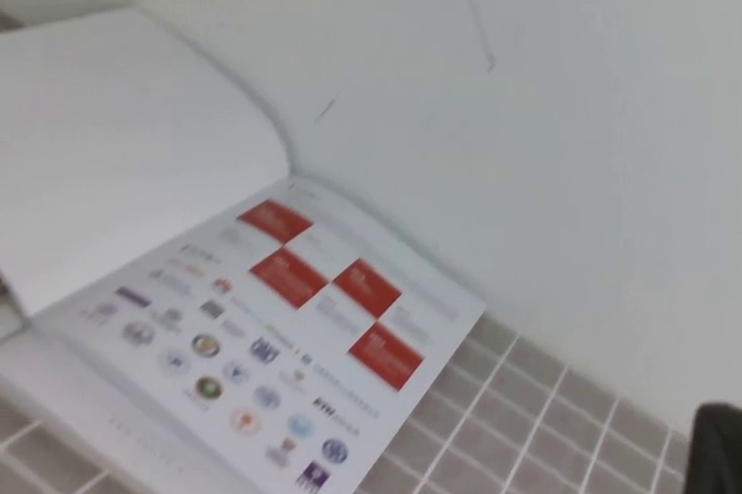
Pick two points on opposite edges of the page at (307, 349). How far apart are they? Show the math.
Physical span ≈ 20.4 cm
Edges: (164, 246), (405, 420)
Apparent span = √((405 − 164)² + (420 − 246)²) = 297 px
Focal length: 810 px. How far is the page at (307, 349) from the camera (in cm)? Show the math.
Depth = focal length × physical span ÷ apparent span = 810 × 20.4 ÷ 297 = 55.6 cm
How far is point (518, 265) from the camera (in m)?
0.671
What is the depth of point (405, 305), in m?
0.637
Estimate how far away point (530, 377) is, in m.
0.654
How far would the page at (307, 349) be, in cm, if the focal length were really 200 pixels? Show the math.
Depth = focal length × physical span ÷ apparent span = 200 × 20.4 ÷ 297 = 13.7 cm
